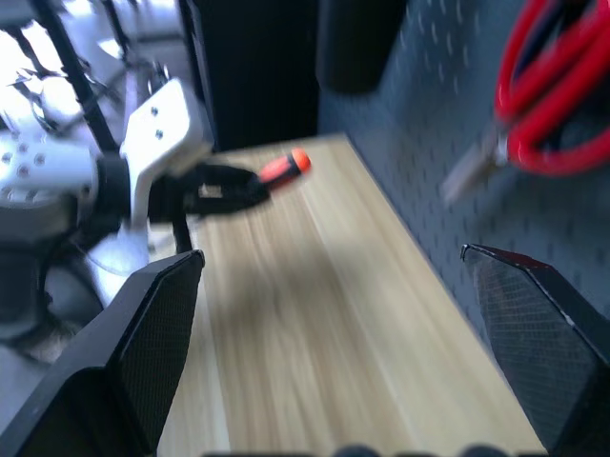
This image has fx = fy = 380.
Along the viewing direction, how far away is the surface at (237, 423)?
about 29.2 cm
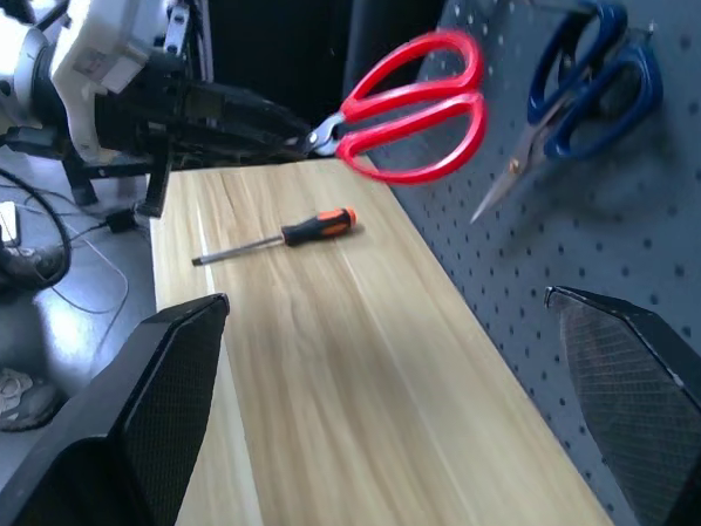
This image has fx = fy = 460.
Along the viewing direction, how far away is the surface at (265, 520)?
about 29.5 cm
